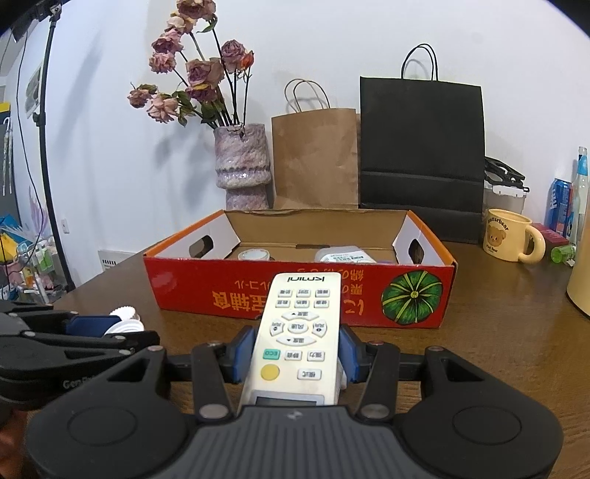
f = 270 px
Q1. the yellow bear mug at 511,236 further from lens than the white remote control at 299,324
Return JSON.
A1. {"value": true}

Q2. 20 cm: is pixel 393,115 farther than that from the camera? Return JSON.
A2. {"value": true}

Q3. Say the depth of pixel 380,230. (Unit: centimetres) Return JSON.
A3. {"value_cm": 44.7}

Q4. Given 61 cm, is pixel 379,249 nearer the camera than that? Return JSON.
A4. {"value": true}

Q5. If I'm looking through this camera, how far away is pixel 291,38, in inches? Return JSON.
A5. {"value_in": 20.4}

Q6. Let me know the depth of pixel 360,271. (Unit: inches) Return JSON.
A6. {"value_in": 9.4}

